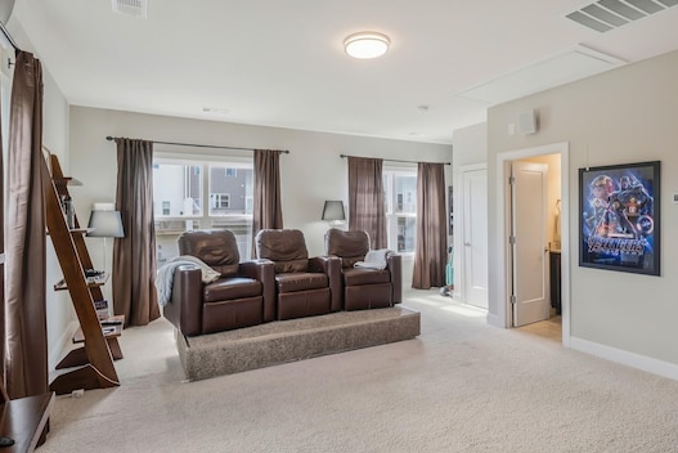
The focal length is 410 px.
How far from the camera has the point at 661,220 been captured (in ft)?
10.7

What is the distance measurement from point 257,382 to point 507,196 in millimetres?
3299

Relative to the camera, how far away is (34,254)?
2.38 m

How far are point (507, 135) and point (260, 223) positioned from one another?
329cm

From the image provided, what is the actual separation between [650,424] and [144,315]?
4.83 metres

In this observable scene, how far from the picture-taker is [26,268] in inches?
92.2

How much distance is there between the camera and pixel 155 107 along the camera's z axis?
4.88 metres

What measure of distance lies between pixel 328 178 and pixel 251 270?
258 cm

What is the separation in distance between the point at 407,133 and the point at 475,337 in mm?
3411

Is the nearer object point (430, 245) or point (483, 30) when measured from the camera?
point (483, 30)

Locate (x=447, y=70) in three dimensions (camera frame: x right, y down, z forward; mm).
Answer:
(954, -1379, 3595)

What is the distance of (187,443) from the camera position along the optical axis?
2419 millimetres

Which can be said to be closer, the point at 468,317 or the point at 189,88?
the point at 189,88

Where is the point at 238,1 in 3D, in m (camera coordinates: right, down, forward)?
(-0.61, -1.36, 2.47)

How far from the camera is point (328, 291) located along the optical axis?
423 centimetres

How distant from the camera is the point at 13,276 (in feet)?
7.38

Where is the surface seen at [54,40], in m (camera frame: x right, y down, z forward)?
(-2.08, -1.36, 3.02)

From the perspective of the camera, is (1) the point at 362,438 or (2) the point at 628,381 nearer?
(1) the point at 362,438

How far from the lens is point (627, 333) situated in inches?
139

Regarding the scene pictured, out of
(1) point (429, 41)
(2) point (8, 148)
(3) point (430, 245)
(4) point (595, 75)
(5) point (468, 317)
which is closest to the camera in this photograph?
(2) point (8, 148)

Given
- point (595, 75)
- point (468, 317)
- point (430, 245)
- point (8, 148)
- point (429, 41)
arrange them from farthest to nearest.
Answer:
1. point (430, 245)
2. point (468, 317)
3. point (595, 75)
4. point (429, 41)
5. point (8, 148)

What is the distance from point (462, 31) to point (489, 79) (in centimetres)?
110

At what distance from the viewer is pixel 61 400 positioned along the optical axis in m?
2.99
